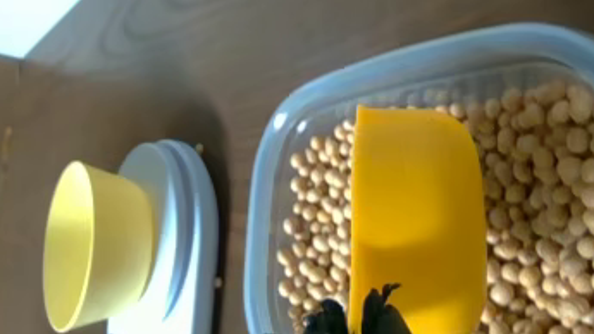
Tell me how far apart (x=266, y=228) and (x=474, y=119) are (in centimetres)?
9.9

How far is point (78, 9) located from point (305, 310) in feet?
2.40

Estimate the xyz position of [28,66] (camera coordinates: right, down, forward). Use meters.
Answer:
(-0.494, -0.187, 1.065)

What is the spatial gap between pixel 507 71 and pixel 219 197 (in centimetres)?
28.4

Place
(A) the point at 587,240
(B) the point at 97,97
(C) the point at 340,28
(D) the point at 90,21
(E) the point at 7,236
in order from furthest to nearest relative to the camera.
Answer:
(E) the point at 7,236
(D) the point at 90,21
(B) the point at 97,97
(C) the point at 340,28
(A) the point at 587,240

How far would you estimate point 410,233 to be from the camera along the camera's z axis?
0.12 meters

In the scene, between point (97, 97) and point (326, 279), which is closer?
point (326, 279)

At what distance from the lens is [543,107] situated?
0.526ft

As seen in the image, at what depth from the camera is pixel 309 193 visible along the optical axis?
9.17 inches

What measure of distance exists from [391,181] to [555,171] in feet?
0.20

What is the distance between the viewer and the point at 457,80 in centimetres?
17.3

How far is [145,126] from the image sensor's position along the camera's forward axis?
54.9 centimetres

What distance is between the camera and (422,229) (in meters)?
0.13

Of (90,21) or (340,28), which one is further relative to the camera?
(90,21)

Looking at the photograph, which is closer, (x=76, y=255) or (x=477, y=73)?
(x=477, y=73)

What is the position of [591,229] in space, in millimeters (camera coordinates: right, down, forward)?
(80, 17, 147)

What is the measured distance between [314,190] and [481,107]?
0.08 m

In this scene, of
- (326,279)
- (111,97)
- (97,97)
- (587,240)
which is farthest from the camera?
(97,97)

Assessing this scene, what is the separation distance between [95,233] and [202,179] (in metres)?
0.08

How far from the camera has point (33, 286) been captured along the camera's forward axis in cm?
80.6

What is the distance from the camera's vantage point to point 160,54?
0.55 meters

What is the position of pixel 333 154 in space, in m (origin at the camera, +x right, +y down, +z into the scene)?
(0.015, -0.005, 0.228)

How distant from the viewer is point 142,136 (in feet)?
1.82
